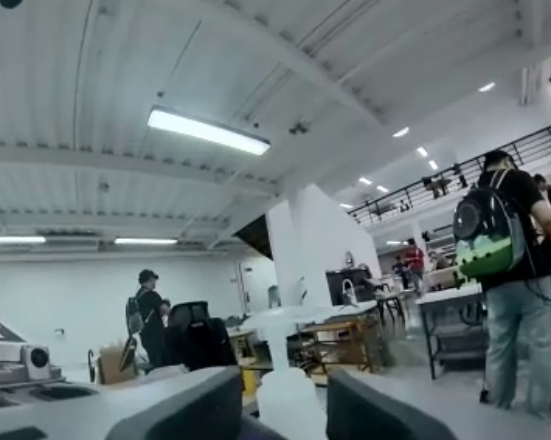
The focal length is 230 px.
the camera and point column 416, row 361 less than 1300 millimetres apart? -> No
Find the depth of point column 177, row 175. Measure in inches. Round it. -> 119 inches
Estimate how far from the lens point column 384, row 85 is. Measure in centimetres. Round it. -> 233 centimetres
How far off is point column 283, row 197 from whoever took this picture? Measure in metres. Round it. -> 3.96 metres
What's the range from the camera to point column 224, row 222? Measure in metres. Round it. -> 5.29 metres
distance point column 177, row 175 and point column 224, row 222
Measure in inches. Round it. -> 93 inches
